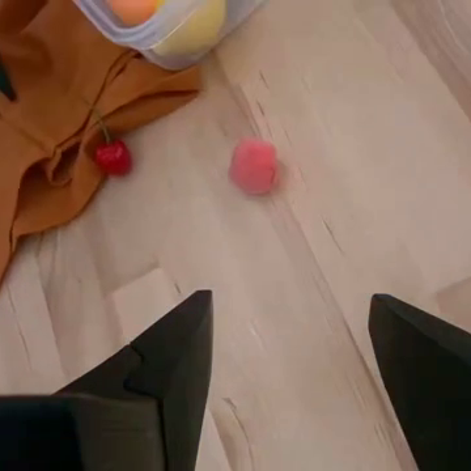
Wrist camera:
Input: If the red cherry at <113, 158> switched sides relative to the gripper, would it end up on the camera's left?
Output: no
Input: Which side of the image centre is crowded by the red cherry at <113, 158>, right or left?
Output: left
